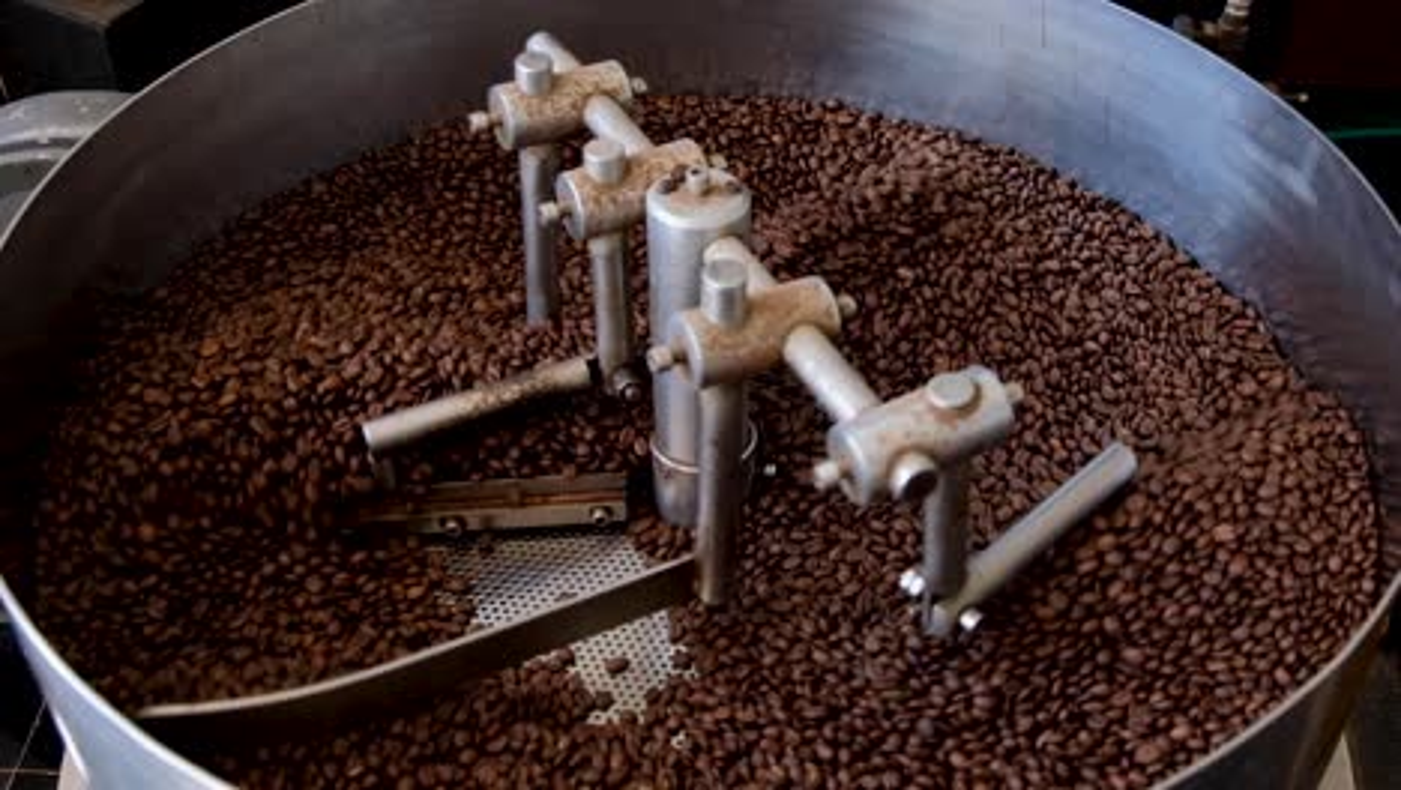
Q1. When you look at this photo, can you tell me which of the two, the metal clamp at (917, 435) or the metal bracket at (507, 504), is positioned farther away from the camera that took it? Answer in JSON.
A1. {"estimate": "metal bracket"}

